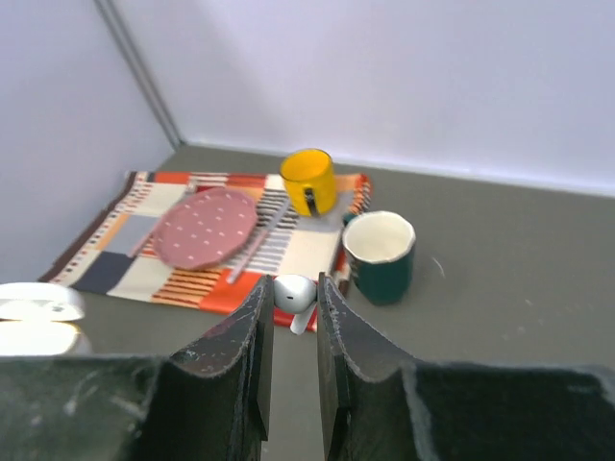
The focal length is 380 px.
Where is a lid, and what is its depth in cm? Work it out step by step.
Pixel: (35, 302)
Edge pixels: (42, 282), (42, 321)
Size in the image = 321 - 282 = 39 px
Real size ≈ 2.2 cm
Depth = focal length · real size / size in the image = 380 · 2.2 / 39 = 21.4 cm
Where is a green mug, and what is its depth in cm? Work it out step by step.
Pixel: (379, 239)
Edge pixels: (379, 211), (379, 304)
Size in the image = 304 - 211 = 93 px
Real size ≈ 12.5 cm
Depth = focal length · real size / size in the image = 380 · 12.5 / 93 = 51.1 cm
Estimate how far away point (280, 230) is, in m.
0.652
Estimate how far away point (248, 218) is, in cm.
67.3
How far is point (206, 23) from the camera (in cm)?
70.2
